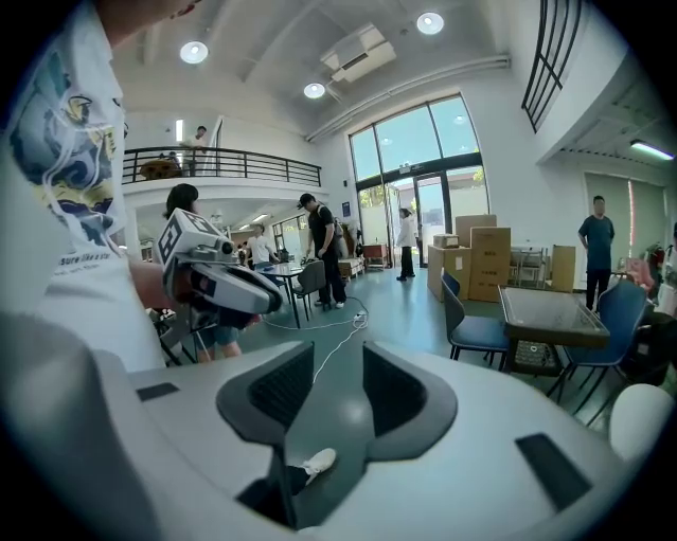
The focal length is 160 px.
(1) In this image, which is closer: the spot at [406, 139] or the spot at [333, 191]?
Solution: The spot at [406, 139]
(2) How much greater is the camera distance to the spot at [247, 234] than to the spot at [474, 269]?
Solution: Approx. 16.2ft
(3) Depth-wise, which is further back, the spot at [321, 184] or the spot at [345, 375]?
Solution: The spot at [321, 184]
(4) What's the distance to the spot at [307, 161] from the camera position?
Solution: Approx. 16.4ft
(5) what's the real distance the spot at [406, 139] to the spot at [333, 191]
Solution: Approx. 9.4ft
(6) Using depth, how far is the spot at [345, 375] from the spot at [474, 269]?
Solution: Approx. 7.6ft
